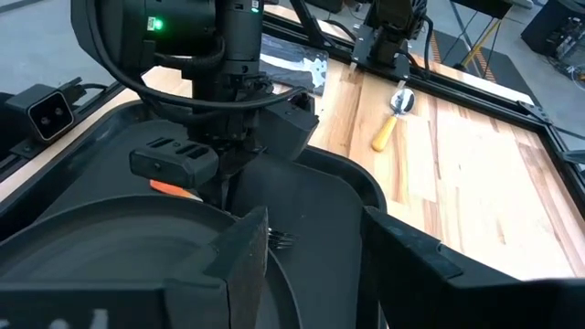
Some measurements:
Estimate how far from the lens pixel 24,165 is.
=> I'd say 30.2 centimeters.
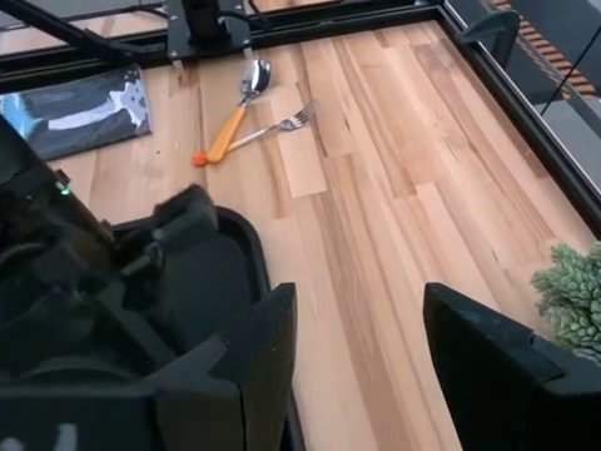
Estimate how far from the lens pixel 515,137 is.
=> I'd say 48.3 centimeters.
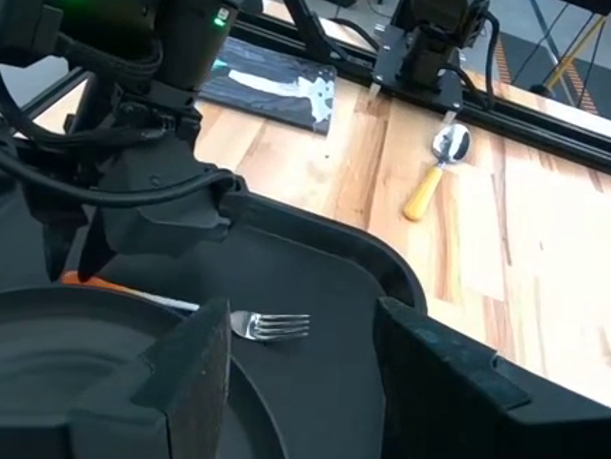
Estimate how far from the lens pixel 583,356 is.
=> I'd say 40.4 centimeters.
